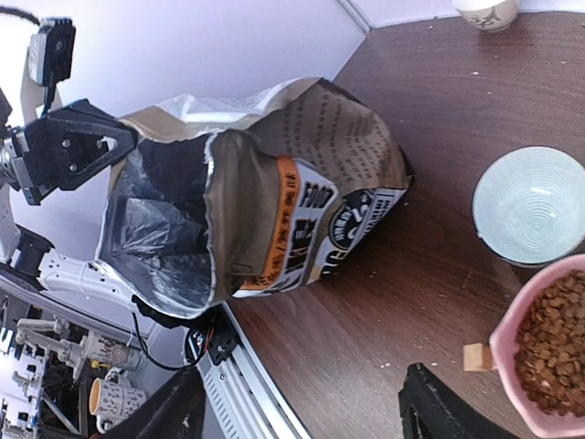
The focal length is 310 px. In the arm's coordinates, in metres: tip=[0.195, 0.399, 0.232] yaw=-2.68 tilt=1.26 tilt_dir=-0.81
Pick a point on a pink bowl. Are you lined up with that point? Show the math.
Pink bowl: pixel (531, 412)
Going straight down, the gripper lands at: (468, 399)
Error right in the image ≈ 0.056 m
Error up in the image ≈ -0.028 m
Image right, in the arm's axes = (cos(yaw), sin(yaw)) = (cos(-2.68), sin(-2.68)) = (-0.895, -0.445)
Image up, in the arm's axes = (-sin(yaw), cos(yaw)) = (0.445, -0.895)
Move = error right * image right + error up * image up = 0.056 * (-0.895, -0.445) + (-0.028) * (0.445, -0.895) = (-0.063, 0.000) m
New position = tip + move = (0.195, 0.399) + (-0.063, 0.000) = (0.132, 0.399) m
Length of the move = sqrt((-0.063)^2 + 0.000^2) = 0.063 m
Lined up (within 0.02 m)? 0.063 >= 0.02, so no
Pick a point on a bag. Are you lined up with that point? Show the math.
Bag: pixel (244, 197)
Going straight down, the gripper lands at: (468, 399)
Error right in the image ≈ -0.038 m
Error up in the image ≈ 0.109 m
Image right, in the arm's axes = (cos(yaw), sin(yaw)) = (cos(-2.68), sin(-2.68)) = (-0.895, -0.445)
Image up, in the arm's axes = (-sin(yaw), cos(yaw)) = (0.445, -0.895)
Move = error right * image right + error up * image up = -0.038 * (-0.895, -0.445) + 0.109 * (0.445, -0.895) = (0.083, -0.081) m
New position = tip + move = (0.195, 0.399) + (0.083, -0.081) = (0.278, 0.318) m
Length of the move = sqrt(0.083^2 + (-0.081)^2) = 0.116 m
Lined up (within 0.02 m)? 0.116 >= 0.02, so no
